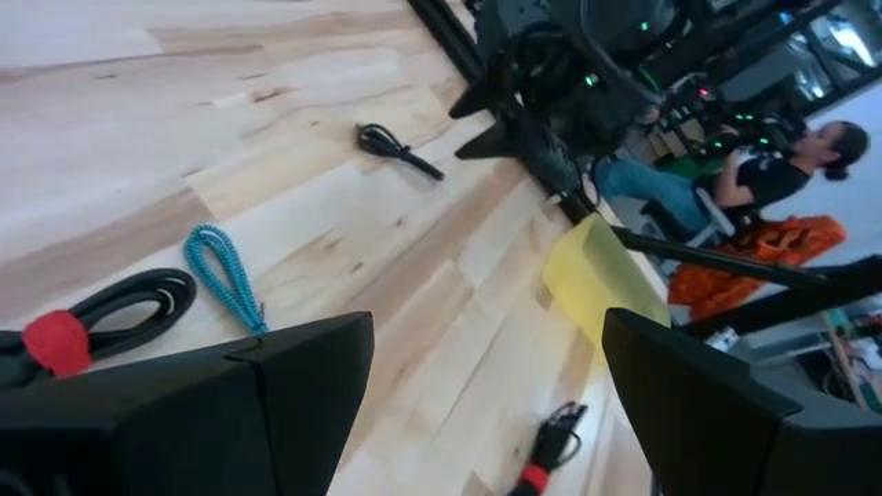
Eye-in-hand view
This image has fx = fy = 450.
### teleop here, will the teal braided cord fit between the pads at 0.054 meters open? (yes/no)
Yes

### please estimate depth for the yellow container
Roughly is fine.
0.52 meters, roughly.

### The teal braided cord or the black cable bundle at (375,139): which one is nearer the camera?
The teal braided cord is the nearer one.

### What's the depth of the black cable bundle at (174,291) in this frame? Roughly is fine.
Around 0.24 meters.

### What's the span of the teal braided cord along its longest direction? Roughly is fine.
0.07 meters.

